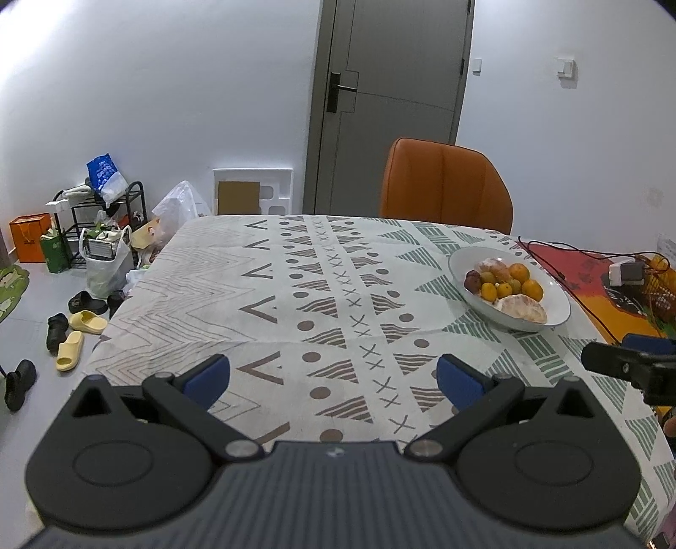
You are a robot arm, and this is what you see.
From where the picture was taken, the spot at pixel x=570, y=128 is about 83.8 centimetres away.
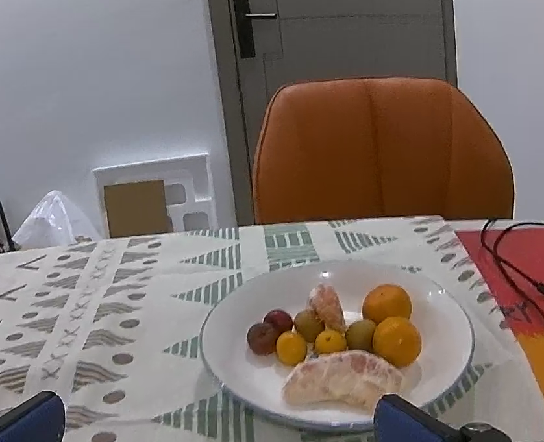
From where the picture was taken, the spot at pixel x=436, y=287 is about 39.3 centimetres away.
